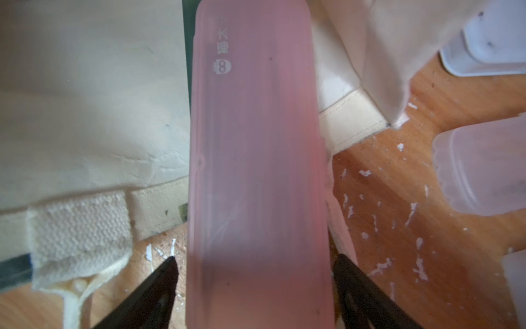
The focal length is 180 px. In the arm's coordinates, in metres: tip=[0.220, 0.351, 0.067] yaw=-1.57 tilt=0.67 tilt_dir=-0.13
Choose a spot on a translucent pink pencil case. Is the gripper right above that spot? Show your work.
Translucent pink pencil case: pixel (255, 170)
Where the gripper would land: (258, 265)
Gap right in the image ~ -0.003 m
Gap up in the image ~ 0.045 m
Image right, in the arm's axes = (cos(yaw), sin(yaw)) = (cos(-1.57), sin(-1.57)) = (0.001, -1.000)
Image up, in the arm's axes = (-sin(yaw), cos(yaw)) = (1.000, 0.001)
Move = gap right * image right + gap up * image up = -0.003 * (0.001, -1.000) + 0.045 * (1.000, 0.001) = (0.045, 0.003) m
Goal = tip + move = (0.220, 0.351) + (0.045, 0.003) = (0.265, 0.354) m
Distance to move = sqrt(0.045**2 + 0.003**2) = 0.045 m
Lined up (within 0.02 m)? 0.045 >= 0.02, so no
